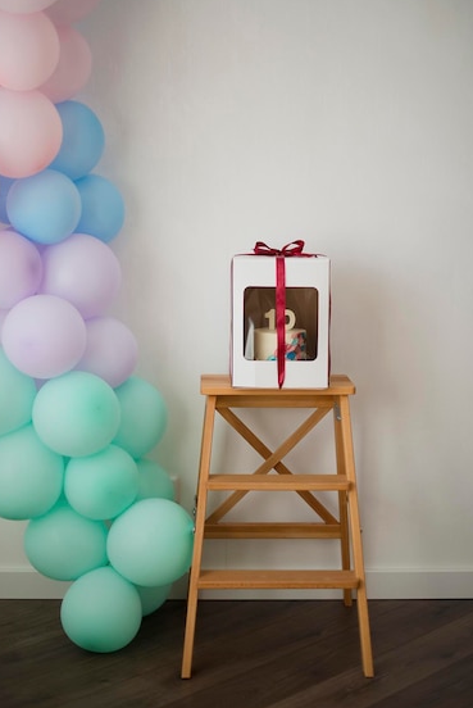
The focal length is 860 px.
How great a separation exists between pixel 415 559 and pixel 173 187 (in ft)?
4.48

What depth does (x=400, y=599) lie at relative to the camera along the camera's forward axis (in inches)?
106

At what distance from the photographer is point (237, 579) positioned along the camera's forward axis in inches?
87.9

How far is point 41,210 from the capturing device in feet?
6.89

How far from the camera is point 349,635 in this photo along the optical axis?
7.97 ft

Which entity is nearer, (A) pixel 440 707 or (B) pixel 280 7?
(A) pixel 440 707

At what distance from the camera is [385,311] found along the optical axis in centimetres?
263

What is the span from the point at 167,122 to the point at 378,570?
151 cm

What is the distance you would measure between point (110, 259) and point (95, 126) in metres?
0.36

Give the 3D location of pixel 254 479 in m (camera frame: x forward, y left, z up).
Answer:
(2.28, -0.05, -0.33)

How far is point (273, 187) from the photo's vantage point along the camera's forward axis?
2573 millimetres

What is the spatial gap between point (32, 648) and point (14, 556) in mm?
392

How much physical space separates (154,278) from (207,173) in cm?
35

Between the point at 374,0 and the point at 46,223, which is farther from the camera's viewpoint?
the point at 374,0

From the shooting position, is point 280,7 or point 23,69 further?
point 280,7

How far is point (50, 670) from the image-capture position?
2.21m

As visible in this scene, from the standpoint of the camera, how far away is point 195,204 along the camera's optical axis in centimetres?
257

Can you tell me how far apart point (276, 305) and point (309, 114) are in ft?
2.24

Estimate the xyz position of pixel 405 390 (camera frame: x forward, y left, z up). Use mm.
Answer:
(2657, -519, -112)

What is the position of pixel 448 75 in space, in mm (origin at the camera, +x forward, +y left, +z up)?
(2557, -628, 828)

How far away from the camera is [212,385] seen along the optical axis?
2.29m
